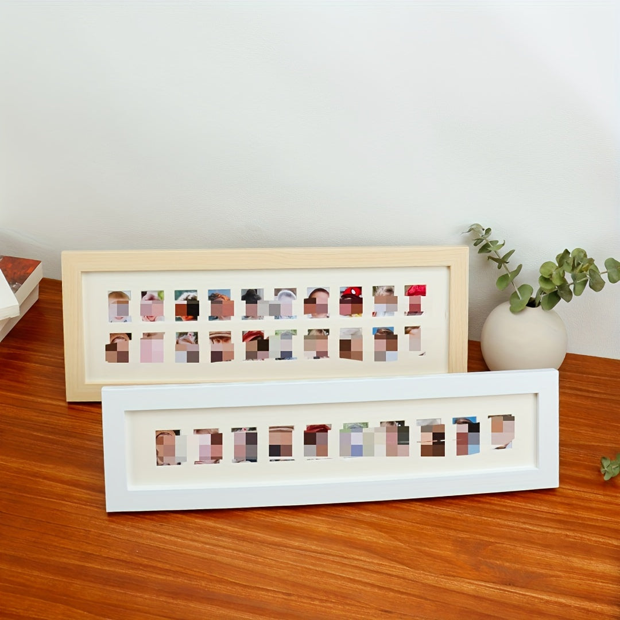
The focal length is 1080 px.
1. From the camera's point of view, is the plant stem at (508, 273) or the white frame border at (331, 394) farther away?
plant stem
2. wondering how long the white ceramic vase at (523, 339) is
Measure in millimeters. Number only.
97
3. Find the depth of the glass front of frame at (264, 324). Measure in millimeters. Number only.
1186
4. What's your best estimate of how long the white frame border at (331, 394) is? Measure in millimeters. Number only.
427
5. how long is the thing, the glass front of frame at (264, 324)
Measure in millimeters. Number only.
400
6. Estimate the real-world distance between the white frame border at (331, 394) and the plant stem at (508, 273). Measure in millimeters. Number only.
307
